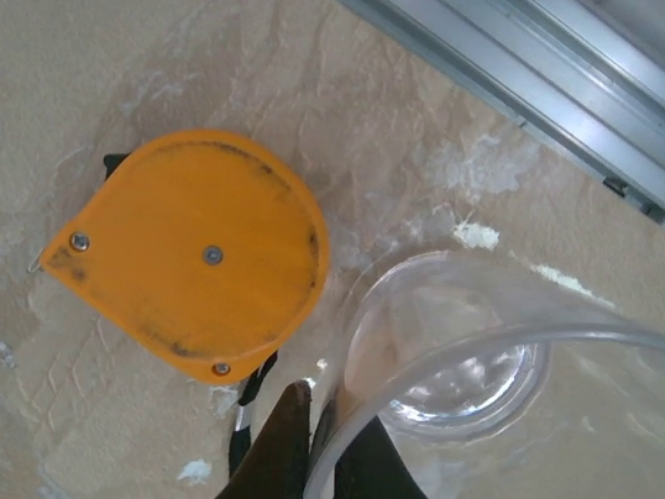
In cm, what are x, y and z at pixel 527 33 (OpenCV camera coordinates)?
(6.2, -6.8, 15.4)

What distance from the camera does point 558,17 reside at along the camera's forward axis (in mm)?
168

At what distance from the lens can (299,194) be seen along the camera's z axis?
0.377 feet

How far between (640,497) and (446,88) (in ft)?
0.48

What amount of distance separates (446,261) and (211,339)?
0.07 meters

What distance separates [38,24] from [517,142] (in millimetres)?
131

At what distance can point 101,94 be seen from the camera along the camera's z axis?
0.412 feet

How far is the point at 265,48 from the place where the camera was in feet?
0.42

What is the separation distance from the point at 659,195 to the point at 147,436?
181 mm

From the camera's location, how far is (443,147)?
0.14 m

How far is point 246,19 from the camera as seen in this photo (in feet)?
0.41

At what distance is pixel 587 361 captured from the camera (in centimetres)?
15.0

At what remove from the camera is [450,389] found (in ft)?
0.47

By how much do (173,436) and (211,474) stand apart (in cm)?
1.7

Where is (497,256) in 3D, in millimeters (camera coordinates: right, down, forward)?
(48, 2, 144)

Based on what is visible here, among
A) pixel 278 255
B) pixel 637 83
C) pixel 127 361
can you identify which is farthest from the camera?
pixel 637 83

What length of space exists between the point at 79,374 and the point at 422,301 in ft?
0.33

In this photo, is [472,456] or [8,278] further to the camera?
[472,456]

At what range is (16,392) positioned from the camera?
139 mm

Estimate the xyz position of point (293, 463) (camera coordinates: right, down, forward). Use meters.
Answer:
(-0.005, 0.029, 0.065)

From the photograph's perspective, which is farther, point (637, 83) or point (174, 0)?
point (637, 83)

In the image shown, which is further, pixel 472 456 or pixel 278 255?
pixel 472 456

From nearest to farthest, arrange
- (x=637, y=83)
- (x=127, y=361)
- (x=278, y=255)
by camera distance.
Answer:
(x=278, y=255) → (x=127, y=361) → (x=637, y=83)
